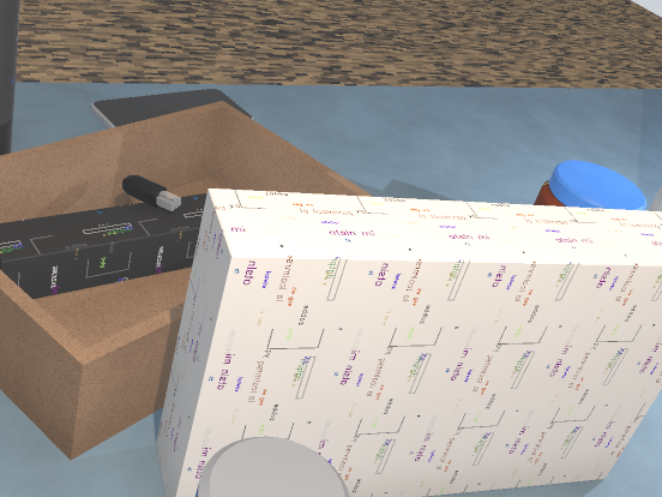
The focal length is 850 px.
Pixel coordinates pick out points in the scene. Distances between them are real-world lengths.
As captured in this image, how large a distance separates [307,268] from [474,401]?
0.158m

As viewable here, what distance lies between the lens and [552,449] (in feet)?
1.807

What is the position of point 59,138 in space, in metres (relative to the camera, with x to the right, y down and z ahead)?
(-0.249, -0.101, 0.779)

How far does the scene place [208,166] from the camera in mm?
775

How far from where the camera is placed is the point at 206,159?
76.7 cm

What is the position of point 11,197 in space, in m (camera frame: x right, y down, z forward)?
(-0.230, -0.037, 0.611)

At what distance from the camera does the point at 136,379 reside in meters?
0.503

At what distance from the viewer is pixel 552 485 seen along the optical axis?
576 mm

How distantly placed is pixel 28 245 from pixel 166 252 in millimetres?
103

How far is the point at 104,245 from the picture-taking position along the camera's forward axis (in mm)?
600

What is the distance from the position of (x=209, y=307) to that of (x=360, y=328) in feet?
0.251

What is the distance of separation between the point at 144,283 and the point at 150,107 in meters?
0.280

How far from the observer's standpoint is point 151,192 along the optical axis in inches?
25.40

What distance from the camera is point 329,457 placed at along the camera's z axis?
486 millimetres
